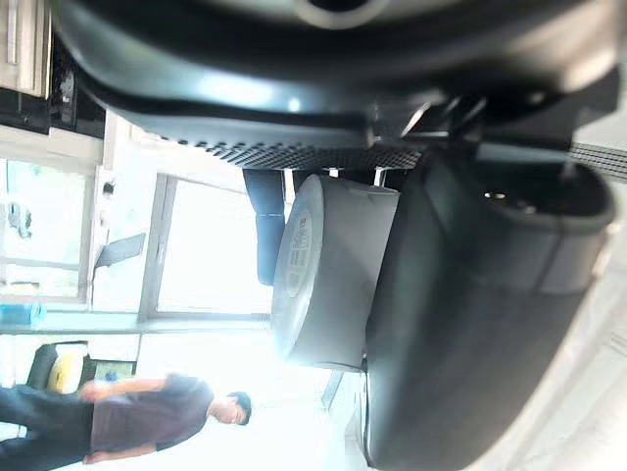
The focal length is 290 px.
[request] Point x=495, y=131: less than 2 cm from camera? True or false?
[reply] false
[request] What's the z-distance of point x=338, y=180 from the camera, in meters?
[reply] ~0.093 m
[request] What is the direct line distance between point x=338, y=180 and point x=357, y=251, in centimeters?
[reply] ~2.8 cm
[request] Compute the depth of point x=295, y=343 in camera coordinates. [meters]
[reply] ~0.080 m
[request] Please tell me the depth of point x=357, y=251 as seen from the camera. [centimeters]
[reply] ~7.7 cm
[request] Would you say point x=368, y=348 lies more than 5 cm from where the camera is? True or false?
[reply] true
